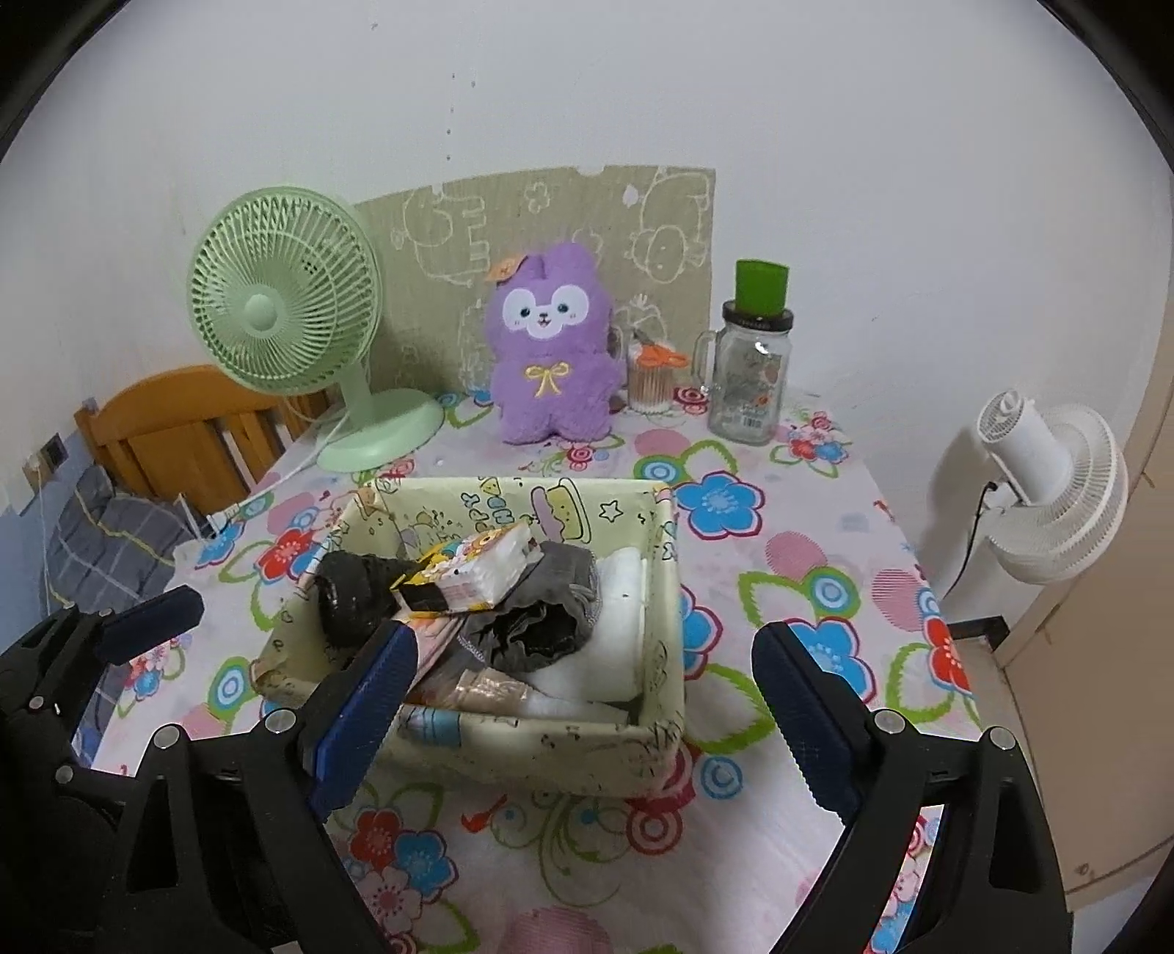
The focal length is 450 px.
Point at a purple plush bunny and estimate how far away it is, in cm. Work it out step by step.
Location: (556, 376)
Opposite edges: (492, 350), (607, 338)
Size in the image = √((607 − 492)² + (350 − 338)²) = 116 px
Physical size ≈ 12.1 cm
Distance from the camera = focal length × physical size ÷ size in the image = 450 × 12.1 ÷ 116 = 46.9 cm
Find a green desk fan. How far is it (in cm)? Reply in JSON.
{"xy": [283, 282], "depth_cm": 28.7}
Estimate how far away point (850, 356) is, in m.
0.509
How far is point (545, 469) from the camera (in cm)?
43.9
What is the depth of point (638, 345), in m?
0.491
